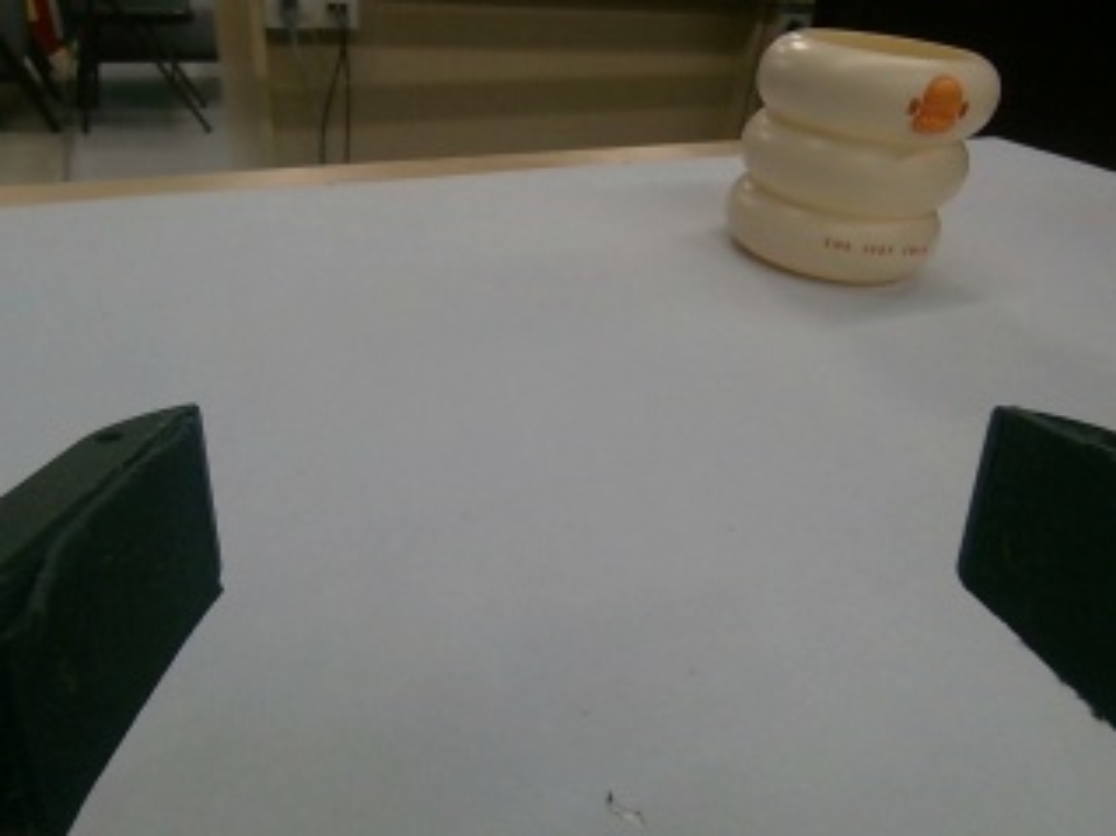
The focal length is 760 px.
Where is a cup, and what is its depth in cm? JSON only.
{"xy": [879, 99], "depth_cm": 31.0}
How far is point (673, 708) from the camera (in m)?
0.158
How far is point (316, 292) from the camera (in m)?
0.311
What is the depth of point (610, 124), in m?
1.785
